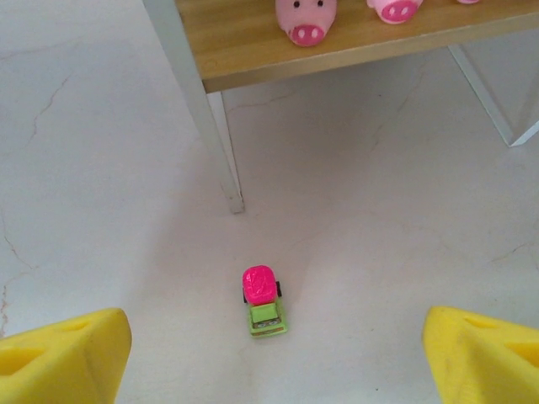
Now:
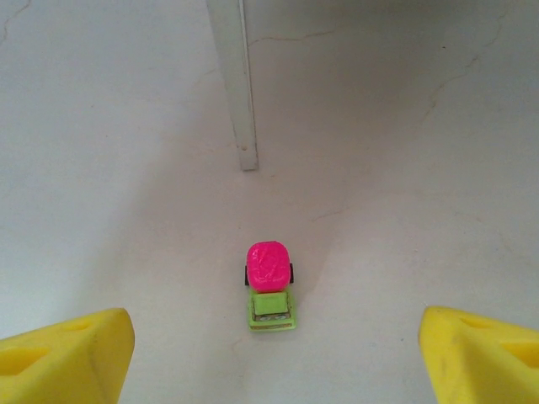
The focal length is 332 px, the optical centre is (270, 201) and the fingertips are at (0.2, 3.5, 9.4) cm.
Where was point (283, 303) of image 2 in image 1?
[273, 311]
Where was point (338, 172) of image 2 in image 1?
[307, 205]
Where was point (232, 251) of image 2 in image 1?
[231, 277]
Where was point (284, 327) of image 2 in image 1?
[277, 331]
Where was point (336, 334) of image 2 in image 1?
[320, 332]
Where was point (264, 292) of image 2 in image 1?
[258, 305]
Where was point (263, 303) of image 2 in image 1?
[258, 313]
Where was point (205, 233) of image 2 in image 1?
[209, 266]
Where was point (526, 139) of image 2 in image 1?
[452, 159]
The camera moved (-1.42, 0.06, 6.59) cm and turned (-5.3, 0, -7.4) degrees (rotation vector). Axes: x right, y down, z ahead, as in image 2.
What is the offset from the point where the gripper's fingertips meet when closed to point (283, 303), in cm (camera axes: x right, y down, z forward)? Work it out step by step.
Same point in image 1: (273, 311)
Lens distortion: small
With the camera's turn undone = (273, 311) rotated by (5.3, 0, 7.4) degrees = (261, 277)
Parallax in y = 277 - 303 = -26 px
Pixels from centre = 277 - 201 = 76 px
Depth = (focal length × move down - pixels from centre × move ahead) / parallax = (332 × 0.06 - 76 × 6.59) / (-26) = (19.92 - 500.84) / (-26) = -480.92 / (-26) = 18.5 cm
Right of the camera = (x - centre x) × depth / focal length = (283 - 270) × 18.5 / 332 = 0.7 cm
Down from the camera = (y - centre y) × depth / focal length = (303 - 201) × 18.5 / 332 = 5.7 cm
Offset = (right, down, depth) - fingertips = (0.7, 5.7, 18.5) - (0.2, 3.5, 9.4) = (0.5, 2.2, 9.1) cm
Would the fingertips close on that exact spot? no
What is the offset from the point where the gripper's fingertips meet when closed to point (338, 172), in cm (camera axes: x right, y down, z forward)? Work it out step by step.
Same point in image 1: (307, 205)
Lens distortion: small
With the camera's turn undone = (307, 205) rotated by (5.3, 0, 7.4) degrees = (308, 179)
Parallax in x = 308 - 338 = -30 px
Pixels from centre = 308 - 270 = 38 px
Depth = (focal length × move right - pixels from centre × move ahead) / parallax = (332 × (-1.42) - 38 × 6.59) / (-30) = (-471.44 - 250.42) / (-30) = -721.86 / (-30) = 24.1 cm
Right of the camera = (x - centre x) × depth / focal length = (338 - 270) × 24.1 / 332 = 4.9 cm
Down from the camera = (y - centre y) × depth / focal length = (172 - 201) × 24.1 / 332 = -2.1 cm
Offset = (right, down, depth) - fingertips = (4.9, -2.1, 24.1) - (0.2, 3.5, 9.4) = (4.7, -5.6, 14.7) cm
Would the fingertips close on that exact spot? no
